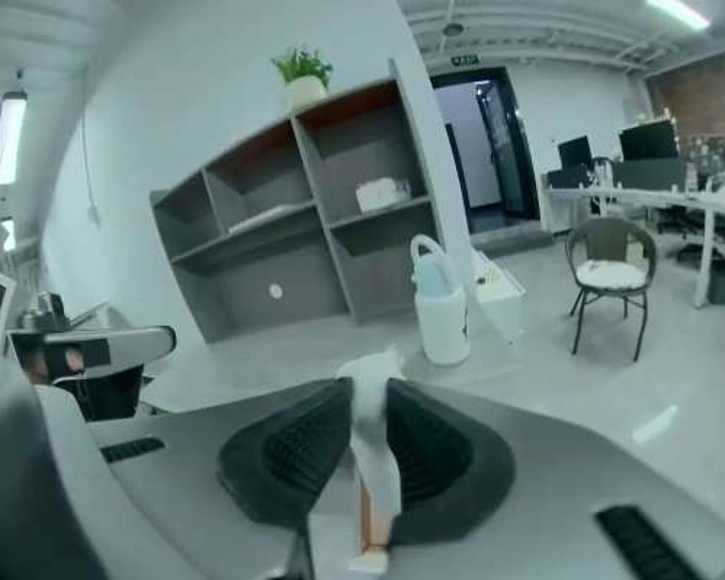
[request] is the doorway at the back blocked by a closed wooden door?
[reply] No, it's open.
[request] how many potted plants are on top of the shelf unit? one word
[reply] One
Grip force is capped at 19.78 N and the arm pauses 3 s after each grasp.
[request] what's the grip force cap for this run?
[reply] 19.78 N
[request] Can you tell if the desktop at (x=336, y=342) is more than 0.7 m away from the camera?
[reply] No.
[request] distance from camera to the point at (x=365, y=163) (metres)?
[reply] Approx. 0.524 m.
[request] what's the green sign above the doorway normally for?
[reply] It shows people where the exit is.
